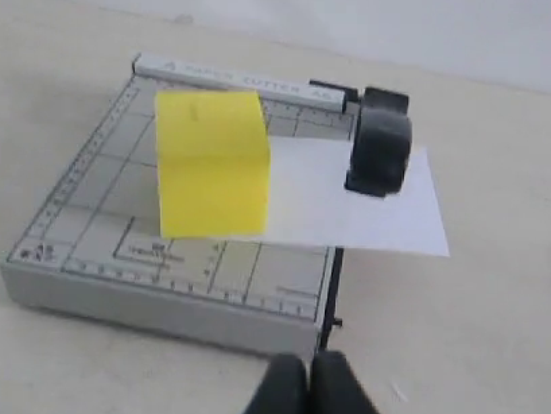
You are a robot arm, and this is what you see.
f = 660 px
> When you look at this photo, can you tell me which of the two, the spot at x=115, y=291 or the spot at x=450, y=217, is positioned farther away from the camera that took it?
spot at x=450, y=217
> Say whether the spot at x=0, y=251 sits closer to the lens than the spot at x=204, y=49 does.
Yes
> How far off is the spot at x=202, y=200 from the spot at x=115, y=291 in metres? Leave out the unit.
0.069
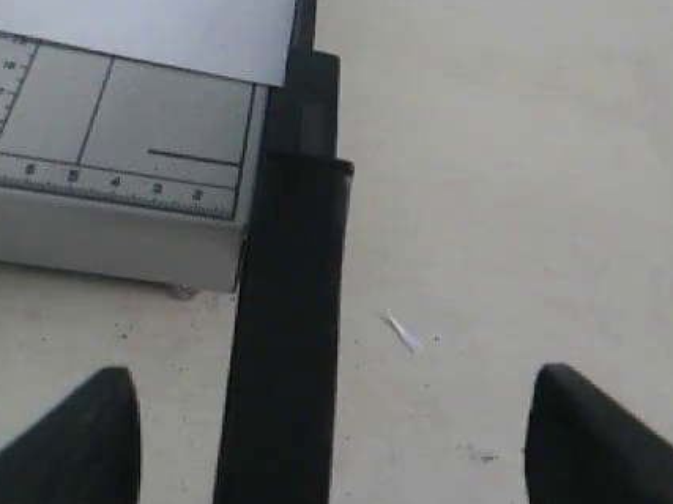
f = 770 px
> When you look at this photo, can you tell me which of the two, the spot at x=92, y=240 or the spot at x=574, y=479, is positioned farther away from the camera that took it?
spot at x=92, y=240
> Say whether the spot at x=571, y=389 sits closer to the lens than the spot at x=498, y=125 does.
Yes
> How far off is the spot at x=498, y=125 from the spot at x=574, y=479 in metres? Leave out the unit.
0.201
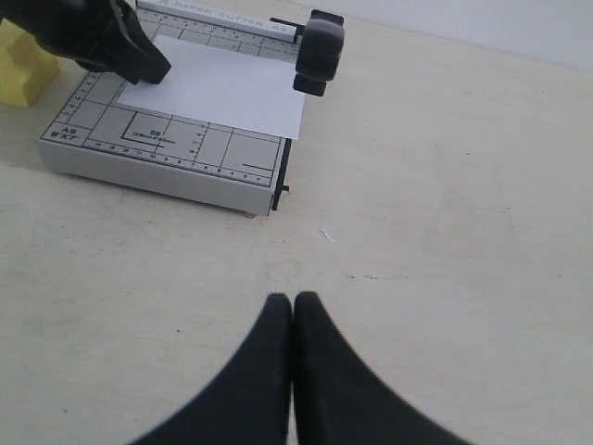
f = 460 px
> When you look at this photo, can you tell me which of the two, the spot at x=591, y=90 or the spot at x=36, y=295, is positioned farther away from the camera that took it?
spot at x=591, y=90
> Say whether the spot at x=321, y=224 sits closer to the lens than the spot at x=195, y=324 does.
No
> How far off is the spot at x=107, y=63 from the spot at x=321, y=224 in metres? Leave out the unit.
0.202
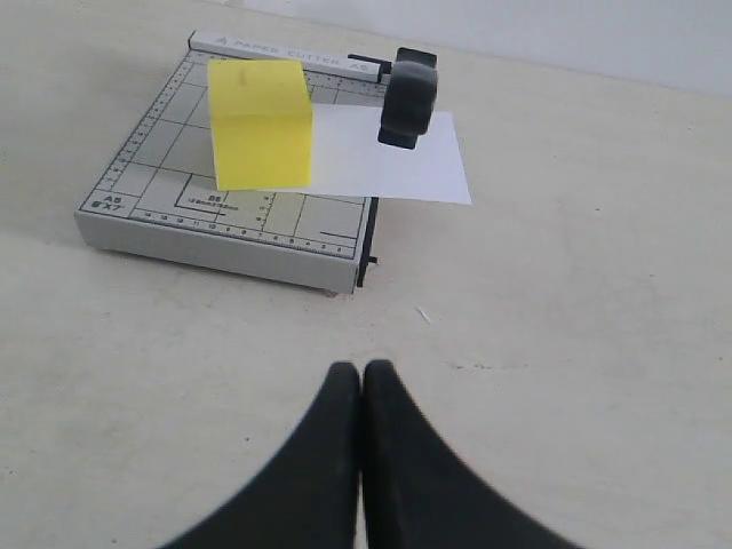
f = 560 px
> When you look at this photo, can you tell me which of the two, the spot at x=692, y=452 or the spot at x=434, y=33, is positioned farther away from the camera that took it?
spot at x=434, y=33
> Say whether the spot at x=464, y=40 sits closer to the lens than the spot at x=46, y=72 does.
No
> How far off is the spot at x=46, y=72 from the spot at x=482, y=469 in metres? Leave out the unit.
0.483
